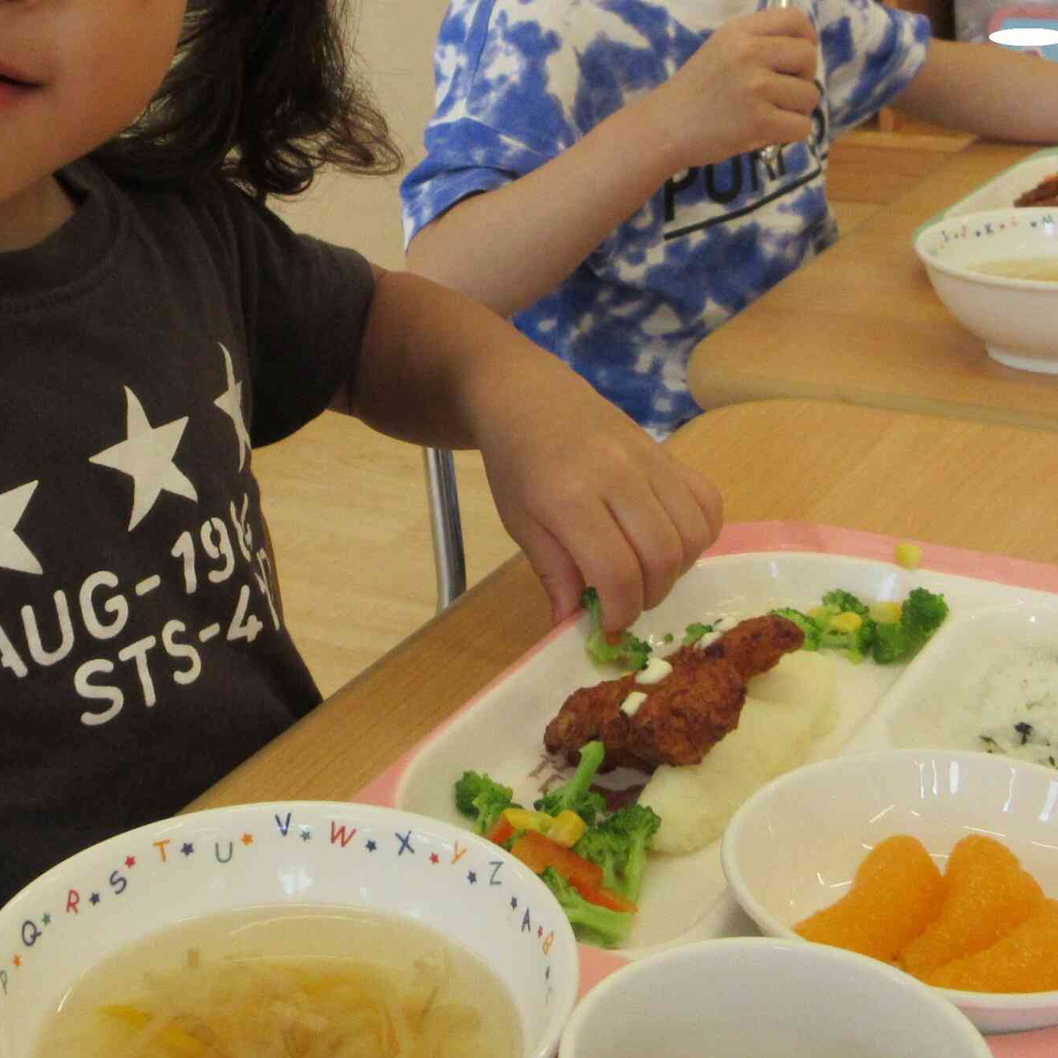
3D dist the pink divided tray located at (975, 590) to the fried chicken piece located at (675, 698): 11.3 cm
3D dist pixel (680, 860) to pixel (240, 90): 34.1 cm
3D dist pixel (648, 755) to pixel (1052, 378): 31.7 cm
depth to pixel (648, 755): 57.3 cm
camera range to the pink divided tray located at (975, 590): 64.8 cm
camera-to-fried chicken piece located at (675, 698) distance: 57.7 cm
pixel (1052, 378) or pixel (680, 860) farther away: Pixel (1052, 378)
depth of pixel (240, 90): 81.4 cm
